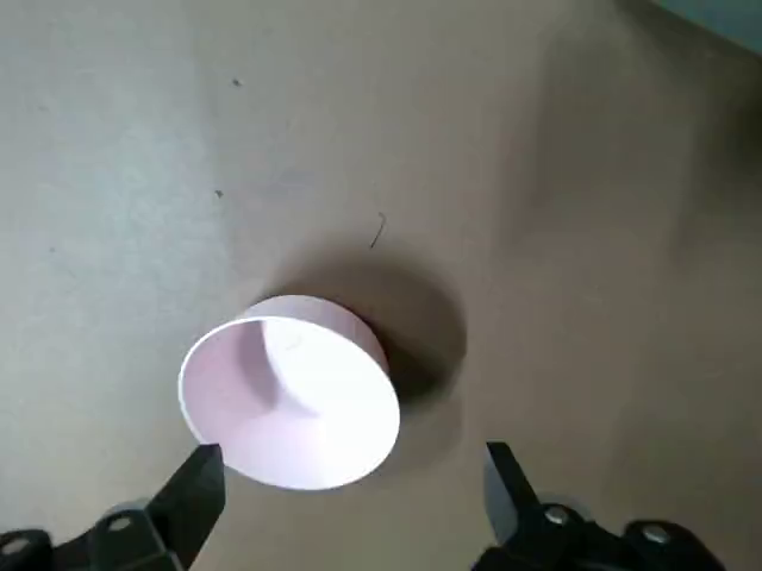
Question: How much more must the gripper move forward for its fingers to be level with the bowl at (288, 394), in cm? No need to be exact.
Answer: 14 centimeters

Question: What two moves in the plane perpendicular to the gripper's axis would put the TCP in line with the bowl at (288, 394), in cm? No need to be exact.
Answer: 5 centimeters to the left / 3 centimeters down

